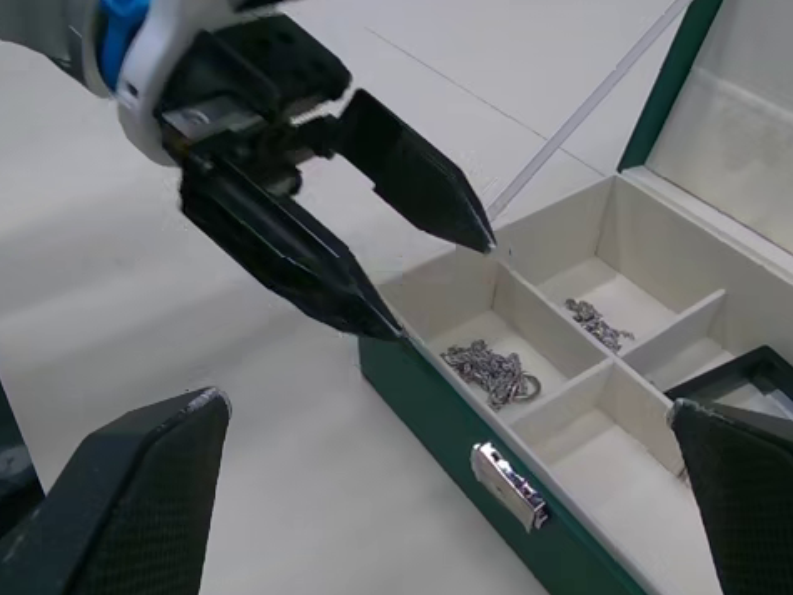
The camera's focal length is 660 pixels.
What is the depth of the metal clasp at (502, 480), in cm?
23.3
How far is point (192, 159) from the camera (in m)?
0.190
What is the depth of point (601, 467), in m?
0.298
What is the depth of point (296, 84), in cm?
21.2
